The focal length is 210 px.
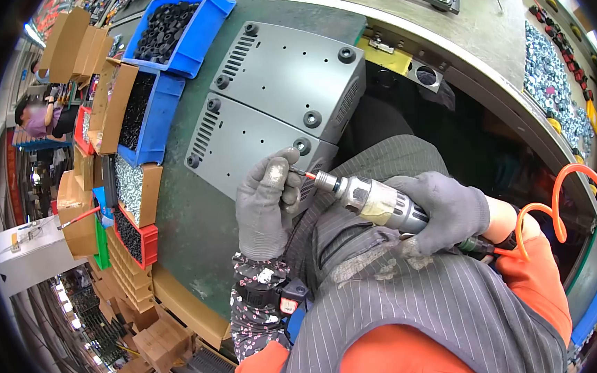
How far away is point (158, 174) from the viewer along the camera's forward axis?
0.421 meters

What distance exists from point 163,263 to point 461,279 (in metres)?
0.657

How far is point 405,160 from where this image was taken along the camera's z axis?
0.399 m

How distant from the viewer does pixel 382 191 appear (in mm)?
200

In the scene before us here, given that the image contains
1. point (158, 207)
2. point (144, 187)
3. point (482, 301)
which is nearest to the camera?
point (482, 301)

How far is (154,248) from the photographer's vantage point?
0.479 metres

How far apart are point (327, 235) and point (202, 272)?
11.78 inches

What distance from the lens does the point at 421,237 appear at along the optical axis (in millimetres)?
178

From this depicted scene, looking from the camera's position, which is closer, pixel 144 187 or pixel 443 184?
pixel 443 184

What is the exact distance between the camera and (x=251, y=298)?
0.260 metres

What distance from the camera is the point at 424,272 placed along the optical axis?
0.210 metres

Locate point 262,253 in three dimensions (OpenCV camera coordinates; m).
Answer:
(-0.041, 0.075, 0.231)

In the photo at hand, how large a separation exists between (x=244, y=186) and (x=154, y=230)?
0.402m

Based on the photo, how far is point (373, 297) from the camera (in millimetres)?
188

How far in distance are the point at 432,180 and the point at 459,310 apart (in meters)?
0.142

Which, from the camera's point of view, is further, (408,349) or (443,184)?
(443,184)

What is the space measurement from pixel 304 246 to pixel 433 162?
0.351 meters

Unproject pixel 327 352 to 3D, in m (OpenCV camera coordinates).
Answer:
(0.029, 0.183, 0.181)

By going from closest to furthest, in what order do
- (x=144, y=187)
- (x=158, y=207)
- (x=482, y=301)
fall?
(x=482, y=301) → (x=144, y=187) → (x=158, y=207)

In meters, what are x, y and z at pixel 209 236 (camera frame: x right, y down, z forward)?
(-0.181, 0.101, 0.398)

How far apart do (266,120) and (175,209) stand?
0.303 m

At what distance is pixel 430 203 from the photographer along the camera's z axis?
0.184 meters
